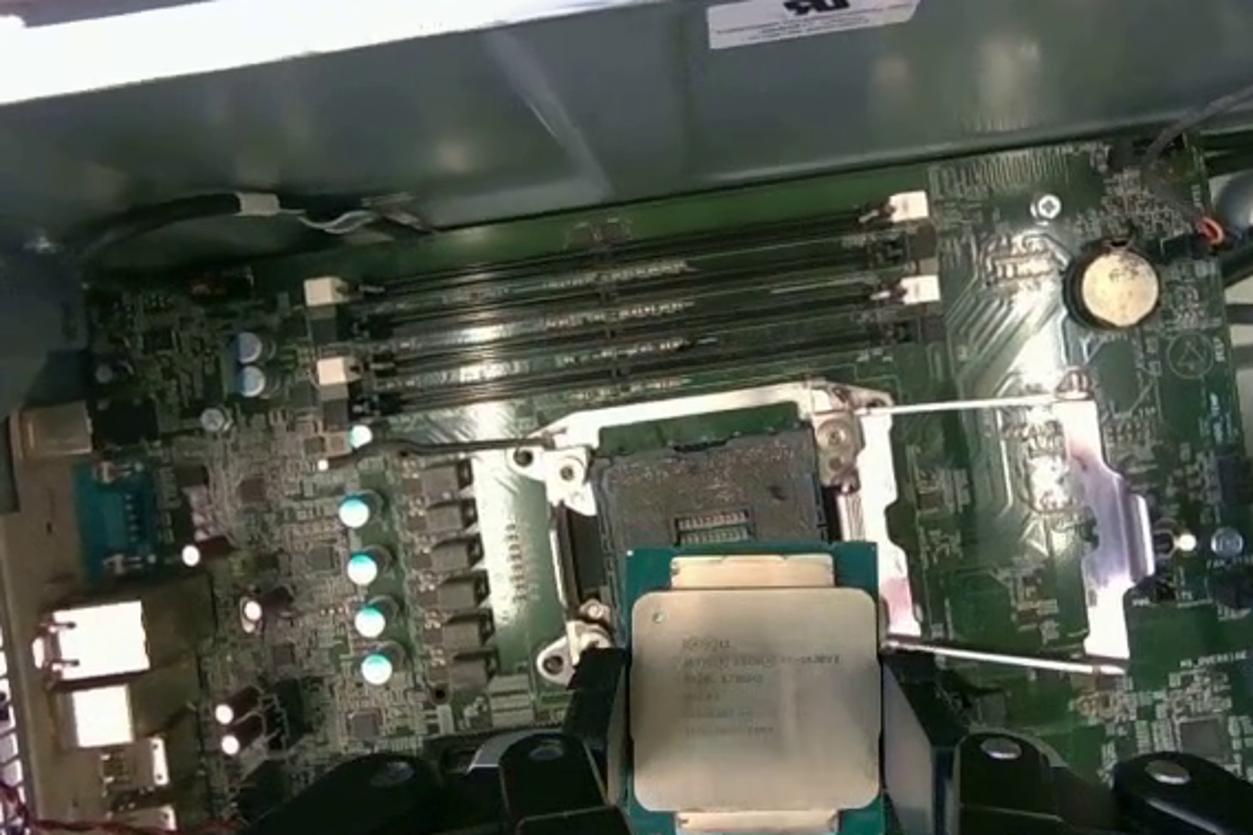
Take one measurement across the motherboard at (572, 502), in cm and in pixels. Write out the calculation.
Real span ≈ 30.4 cm
Endpoints: (75, 535), (1244, 459)
Span in pixels = √((1244 - 75)² + (535 - 459)²) = 1171 px
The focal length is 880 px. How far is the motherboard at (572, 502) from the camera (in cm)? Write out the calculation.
Distance = focal length × real span / span in pixels = 880 × 30.4 / 1171 = 22.8 cm
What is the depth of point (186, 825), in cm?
22.3
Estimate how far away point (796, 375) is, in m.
0.231
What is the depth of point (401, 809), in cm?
9.9
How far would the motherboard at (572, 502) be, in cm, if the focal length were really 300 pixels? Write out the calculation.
Distance = focal length × real span / span in pixels = 300 × 30.4 / 1171 = 7.8 cm
